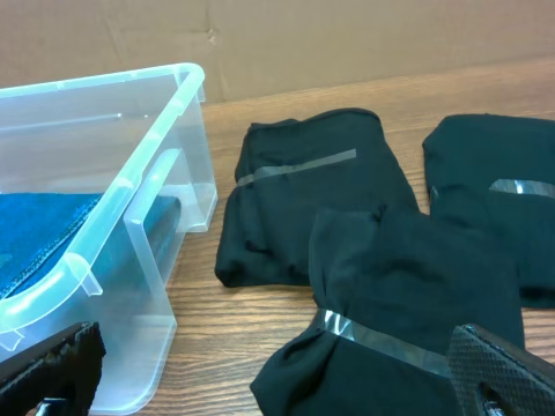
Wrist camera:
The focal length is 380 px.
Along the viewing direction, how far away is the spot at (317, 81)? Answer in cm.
Its depth is about 60.0 centimeters.
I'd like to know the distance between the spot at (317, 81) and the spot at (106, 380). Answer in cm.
Straight line: 51.5 centimeters.
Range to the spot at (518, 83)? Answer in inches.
Estimated at 20.2 inches.
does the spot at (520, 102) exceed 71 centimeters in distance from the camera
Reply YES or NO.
NO
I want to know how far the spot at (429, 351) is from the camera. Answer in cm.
I'd say 22.1 centimeters.
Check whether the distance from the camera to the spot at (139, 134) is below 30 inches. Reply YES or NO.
YES
